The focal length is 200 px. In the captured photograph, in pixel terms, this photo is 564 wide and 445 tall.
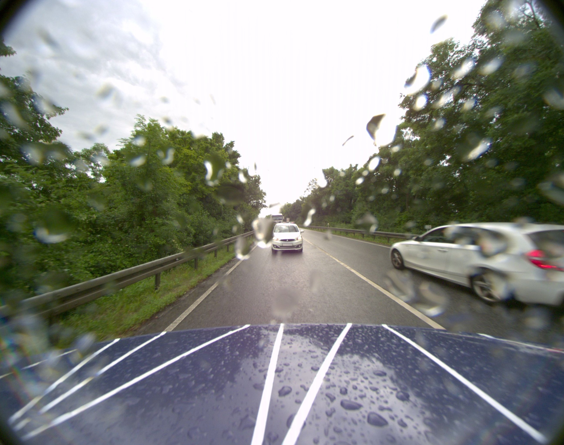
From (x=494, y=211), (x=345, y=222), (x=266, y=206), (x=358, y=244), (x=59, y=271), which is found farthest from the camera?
(x=266, y=206)

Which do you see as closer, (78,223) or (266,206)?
(78,223)

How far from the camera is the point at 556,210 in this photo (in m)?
7.93

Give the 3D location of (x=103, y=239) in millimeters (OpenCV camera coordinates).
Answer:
(-5382, 454, 5937)

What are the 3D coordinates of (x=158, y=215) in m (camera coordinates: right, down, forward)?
(-4.48, -0.32, 7.14)

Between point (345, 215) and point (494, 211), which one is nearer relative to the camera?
point (494, 211)

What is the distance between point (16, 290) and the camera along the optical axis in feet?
10.2

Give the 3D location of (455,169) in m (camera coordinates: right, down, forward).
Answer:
(8.74, -2.80, 10.05)

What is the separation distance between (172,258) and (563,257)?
9.23 m

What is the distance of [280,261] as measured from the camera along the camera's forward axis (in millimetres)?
8308

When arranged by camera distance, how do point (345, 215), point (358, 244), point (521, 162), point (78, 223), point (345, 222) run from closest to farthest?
point (78, 223), point (521, 162), point (358, 244), point (345, 215), point (345, 222)

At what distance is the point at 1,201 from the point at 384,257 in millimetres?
10637

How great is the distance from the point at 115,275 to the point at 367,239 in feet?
56.5

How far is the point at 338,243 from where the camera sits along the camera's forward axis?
14335 mm

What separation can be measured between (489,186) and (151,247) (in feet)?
51.3

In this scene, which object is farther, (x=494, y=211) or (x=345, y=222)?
(x=345, y=222)

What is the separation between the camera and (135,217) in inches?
260

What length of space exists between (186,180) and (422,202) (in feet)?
62.5

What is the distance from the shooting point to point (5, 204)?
302cm

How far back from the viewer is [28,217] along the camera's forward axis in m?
3.36

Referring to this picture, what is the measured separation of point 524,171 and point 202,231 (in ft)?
48.7

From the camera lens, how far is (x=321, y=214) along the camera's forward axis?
4762 cm

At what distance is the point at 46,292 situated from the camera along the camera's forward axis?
3.20m
